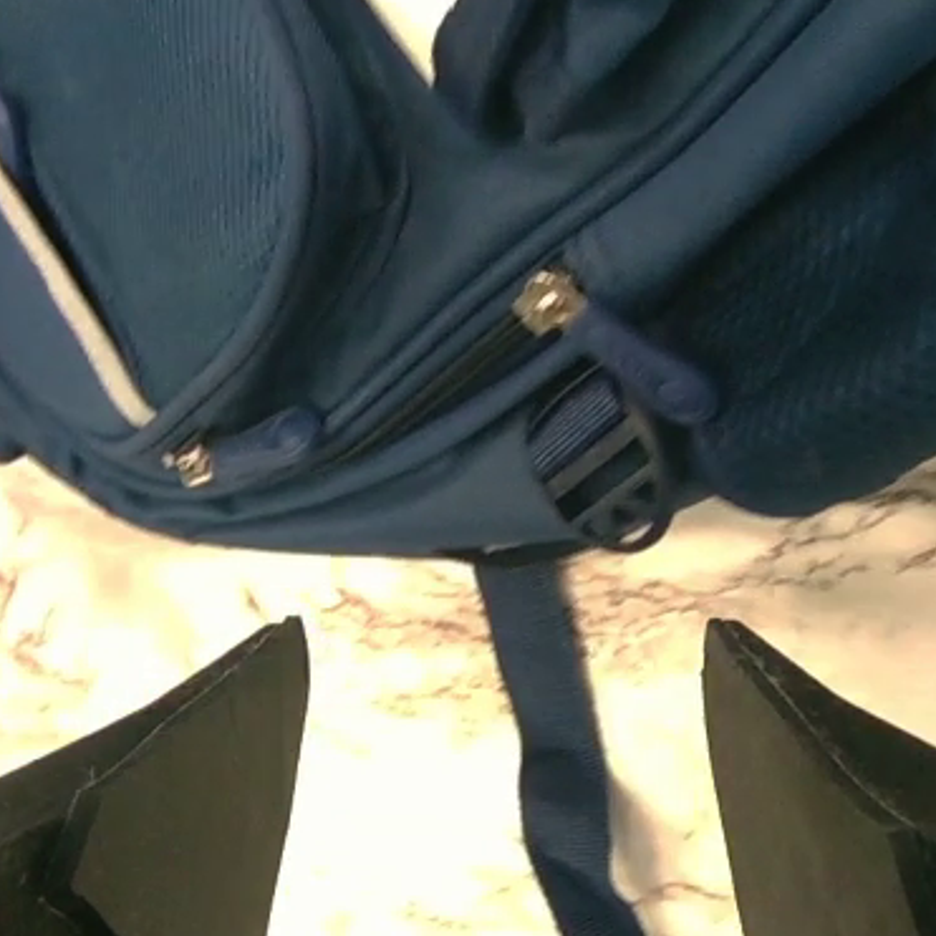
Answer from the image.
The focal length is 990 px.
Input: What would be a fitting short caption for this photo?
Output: Navy backpack on a marbled surface
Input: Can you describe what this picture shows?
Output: A dark blue backpack with zips and a dangling strap lies on a pale marble-patterned surface, with two dark gripper fingers in the foreground.
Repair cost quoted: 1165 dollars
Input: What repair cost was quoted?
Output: The quoted repair cost was 1165 dollars.
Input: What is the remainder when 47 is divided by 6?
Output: Five
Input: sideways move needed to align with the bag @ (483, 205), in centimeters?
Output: 0.4 centimetres to the left
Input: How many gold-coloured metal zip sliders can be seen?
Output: Two
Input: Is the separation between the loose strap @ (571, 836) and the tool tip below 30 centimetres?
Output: yes
